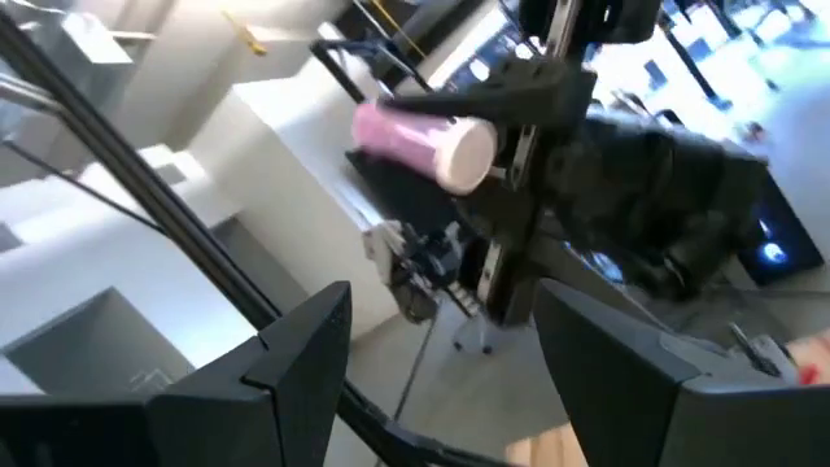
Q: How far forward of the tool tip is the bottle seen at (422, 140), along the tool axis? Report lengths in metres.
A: 0.093 metres in the pointing direction.
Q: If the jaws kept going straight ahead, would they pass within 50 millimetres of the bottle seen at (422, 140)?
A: Yes
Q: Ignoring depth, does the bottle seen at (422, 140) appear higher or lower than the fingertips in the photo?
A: In the photo, the bottle seen at (422, 140) appears higher than the fingertips.
